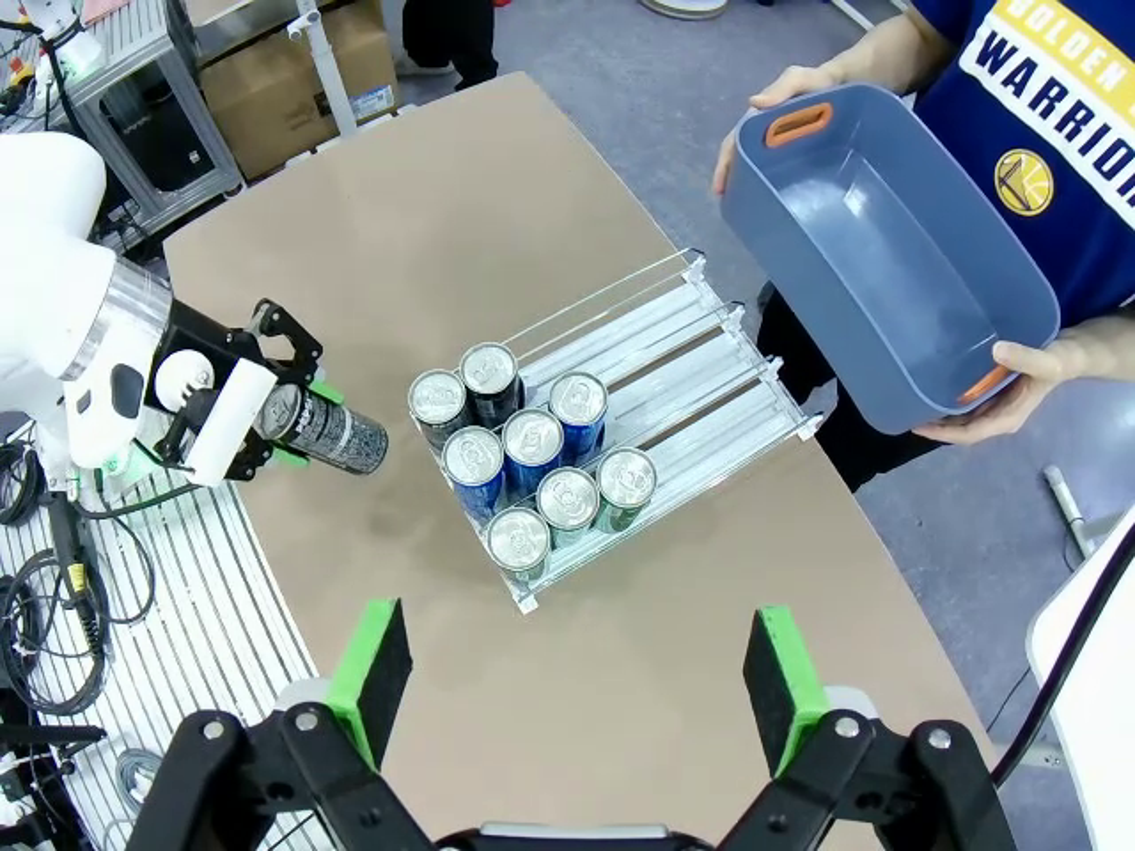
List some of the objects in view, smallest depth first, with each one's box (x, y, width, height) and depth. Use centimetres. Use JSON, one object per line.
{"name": "green soda can", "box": [594, 449, 62, 85], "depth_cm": 52.3}
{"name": "blue soda can", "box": [442, 426, 62, 95], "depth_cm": 52.5}
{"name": "blue soda can", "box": [502, 410, 62, 90], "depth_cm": 53.1}
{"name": "blue soda can", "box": [550, 372, 58, 94], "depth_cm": 54.6}
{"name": "cardboard box", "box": [200, 4, 197, 175], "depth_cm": 158.4}

